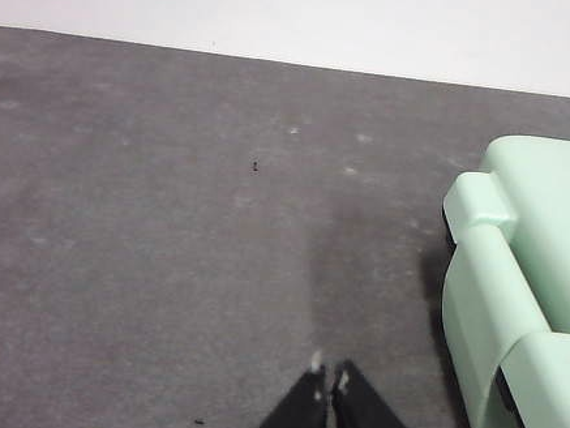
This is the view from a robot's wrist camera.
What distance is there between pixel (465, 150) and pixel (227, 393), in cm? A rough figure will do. 36 cm
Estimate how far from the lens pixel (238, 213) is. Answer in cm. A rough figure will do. 40 cm
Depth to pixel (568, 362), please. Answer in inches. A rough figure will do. 7 in
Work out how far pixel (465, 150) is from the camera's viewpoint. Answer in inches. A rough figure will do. 21 in
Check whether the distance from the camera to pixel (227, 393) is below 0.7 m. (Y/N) Y
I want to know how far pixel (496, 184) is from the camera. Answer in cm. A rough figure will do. 30 cm
